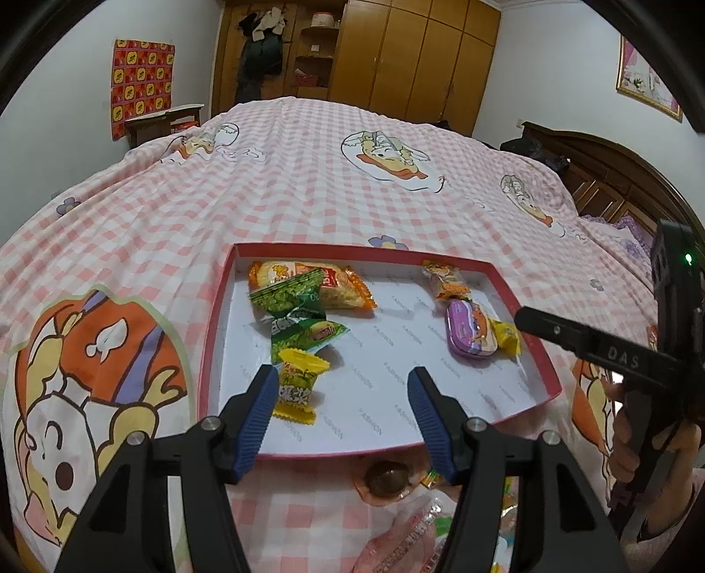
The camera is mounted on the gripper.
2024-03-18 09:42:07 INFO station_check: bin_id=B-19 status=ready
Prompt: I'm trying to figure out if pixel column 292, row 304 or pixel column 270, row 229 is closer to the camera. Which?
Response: pixel column 292, row 304

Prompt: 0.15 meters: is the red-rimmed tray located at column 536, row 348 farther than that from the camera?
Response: yep

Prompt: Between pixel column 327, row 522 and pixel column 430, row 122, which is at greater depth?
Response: pixel column 430, row 122

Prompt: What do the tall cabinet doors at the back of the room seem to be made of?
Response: Brown wood

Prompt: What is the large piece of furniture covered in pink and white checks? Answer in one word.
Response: Bed

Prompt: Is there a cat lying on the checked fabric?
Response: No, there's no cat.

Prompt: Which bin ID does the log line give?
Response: The log line gives the bin ID as B-19.

